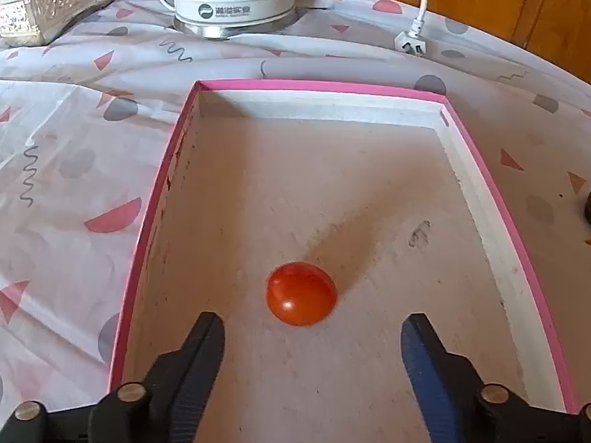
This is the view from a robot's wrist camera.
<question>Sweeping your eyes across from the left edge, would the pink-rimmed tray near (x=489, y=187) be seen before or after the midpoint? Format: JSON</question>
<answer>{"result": "after"}</answer>
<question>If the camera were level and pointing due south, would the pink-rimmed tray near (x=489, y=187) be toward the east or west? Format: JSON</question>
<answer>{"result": "west"}</answer>
